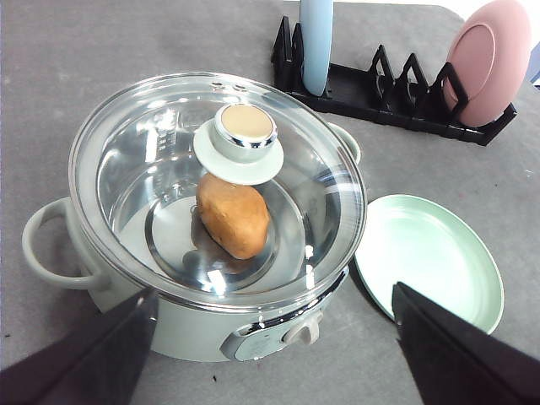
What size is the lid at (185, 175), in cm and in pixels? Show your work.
Real size ≈ 23.7 cm
Opposite edges: (85, 125), (350, 258)
Size in the image = √((350 - 85)² + (258 - 125)²) = 297 px
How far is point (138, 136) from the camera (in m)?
0.352
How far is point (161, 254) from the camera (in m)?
0.370
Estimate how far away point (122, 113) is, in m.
0.332
